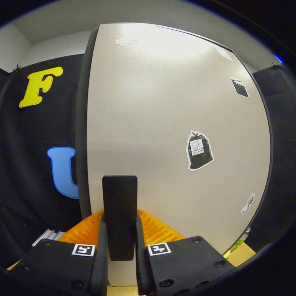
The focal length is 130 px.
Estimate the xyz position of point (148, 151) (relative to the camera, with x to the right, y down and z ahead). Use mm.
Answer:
(1, 5, 154)

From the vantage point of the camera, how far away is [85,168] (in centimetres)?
13.8

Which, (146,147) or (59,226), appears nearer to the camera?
(146,147)

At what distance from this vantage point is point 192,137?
0.544 feet

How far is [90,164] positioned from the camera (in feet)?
0.453

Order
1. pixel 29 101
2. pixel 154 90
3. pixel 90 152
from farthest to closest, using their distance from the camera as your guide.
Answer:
1. pixel 29 101
2. pixel 154 90
3. pixel 90 152

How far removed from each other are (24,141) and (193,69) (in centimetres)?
80.2

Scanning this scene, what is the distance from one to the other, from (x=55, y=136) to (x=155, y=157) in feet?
1.973

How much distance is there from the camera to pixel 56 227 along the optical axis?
1.661 ft

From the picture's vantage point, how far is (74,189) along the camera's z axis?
0.549 m

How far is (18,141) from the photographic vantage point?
1.569ft

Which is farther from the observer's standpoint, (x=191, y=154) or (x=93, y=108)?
(x=191, y=154)

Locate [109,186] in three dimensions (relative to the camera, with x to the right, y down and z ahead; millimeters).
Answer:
(-33, 40, 111)

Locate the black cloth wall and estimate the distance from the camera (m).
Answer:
[32, 164], 0.507 m

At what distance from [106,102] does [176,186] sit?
14.4 cm

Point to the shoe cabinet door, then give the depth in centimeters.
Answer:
(167, 122), 16.0 centimeters

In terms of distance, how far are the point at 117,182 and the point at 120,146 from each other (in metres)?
0.051

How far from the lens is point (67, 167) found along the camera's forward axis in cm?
54.9

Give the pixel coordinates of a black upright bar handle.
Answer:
[120,193]

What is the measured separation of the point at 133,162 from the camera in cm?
15.0
